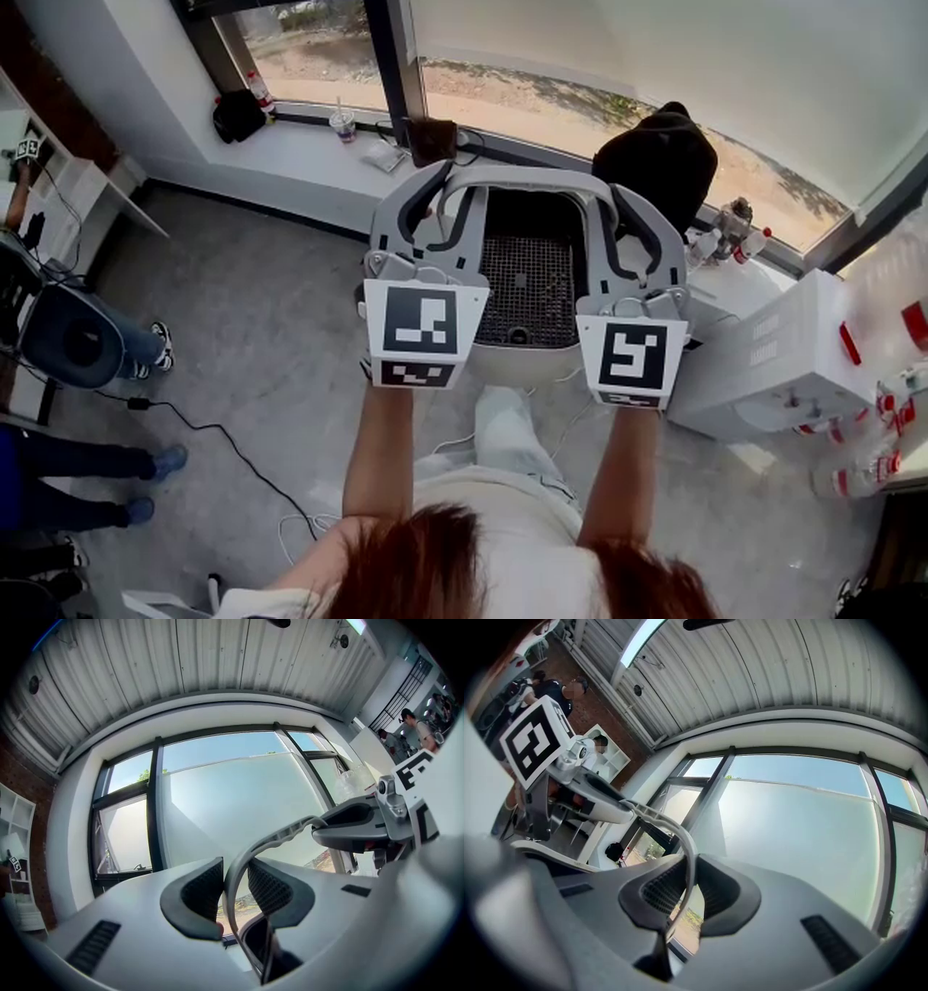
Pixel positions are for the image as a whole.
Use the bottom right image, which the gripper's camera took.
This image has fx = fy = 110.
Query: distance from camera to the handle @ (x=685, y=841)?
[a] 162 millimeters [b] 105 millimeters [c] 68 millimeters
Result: b
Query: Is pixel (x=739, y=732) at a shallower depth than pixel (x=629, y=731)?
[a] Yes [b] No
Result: a
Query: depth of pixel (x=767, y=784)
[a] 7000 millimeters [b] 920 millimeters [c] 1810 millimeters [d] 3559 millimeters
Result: b
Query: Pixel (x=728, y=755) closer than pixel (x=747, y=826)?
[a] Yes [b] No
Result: b
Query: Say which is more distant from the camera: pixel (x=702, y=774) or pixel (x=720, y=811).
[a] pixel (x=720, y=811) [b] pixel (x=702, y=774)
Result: b
